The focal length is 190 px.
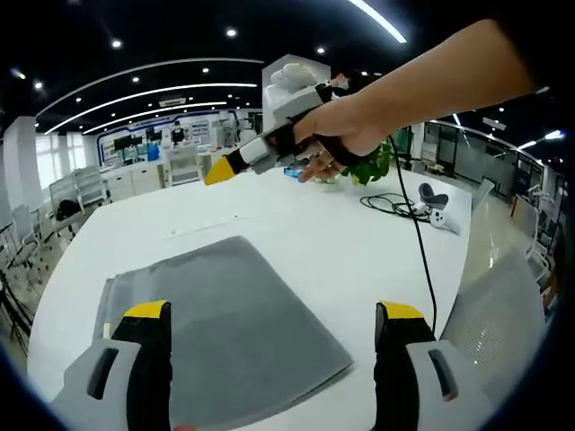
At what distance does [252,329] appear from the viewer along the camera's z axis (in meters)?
0.239

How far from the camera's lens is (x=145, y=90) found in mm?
3170

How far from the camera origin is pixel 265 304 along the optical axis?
0.934 feet

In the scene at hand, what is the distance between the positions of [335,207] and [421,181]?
1034 mm

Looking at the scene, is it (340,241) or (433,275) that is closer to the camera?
(433,275)

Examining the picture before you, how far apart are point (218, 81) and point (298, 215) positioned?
5.381m

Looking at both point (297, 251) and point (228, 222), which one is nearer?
point (297, 251)

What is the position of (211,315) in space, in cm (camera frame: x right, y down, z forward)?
(-10.9, 14.8, 25.7)

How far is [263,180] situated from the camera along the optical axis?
97.0 cm

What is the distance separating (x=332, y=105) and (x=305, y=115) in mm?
53

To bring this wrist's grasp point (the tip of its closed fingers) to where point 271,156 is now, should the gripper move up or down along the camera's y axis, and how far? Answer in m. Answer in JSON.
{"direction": "up", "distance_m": 0.136}

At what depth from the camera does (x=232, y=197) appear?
2.447ft

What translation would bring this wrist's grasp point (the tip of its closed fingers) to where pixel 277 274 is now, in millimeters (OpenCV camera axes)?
(-6, 49, 222)

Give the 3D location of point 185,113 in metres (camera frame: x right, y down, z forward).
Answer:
(-3.315, -3.694, 5.219)

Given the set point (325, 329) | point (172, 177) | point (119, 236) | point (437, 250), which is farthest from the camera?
point (172, 177)

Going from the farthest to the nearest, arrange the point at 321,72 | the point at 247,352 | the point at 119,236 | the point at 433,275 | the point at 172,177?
the point at 321,72 > the point at 172,177 > the point at 119,236 > the point at 433,275 > the point at 247,352

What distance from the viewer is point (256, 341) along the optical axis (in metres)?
0.222

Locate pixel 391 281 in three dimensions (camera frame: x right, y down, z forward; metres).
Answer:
(0.215, 0.119, 0.317)

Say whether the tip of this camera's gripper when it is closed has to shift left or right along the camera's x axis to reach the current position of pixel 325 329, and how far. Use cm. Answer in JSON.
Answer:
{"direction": "right", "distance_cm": 6.5}

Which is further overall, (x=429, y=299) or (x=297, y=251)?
(x=297, y=251)

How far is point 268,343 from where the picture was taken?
0.721 feet

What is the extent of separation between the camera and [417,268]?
13.39 inches

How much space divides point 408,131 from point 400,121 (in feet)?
6.282

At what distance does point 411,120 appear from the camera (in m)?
0.131

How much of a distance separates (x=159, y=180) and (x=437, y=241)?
2973 mm

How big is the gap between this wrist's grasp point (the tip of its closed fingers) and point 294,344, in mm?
151

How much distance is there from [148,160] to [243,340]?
3634 millimetres
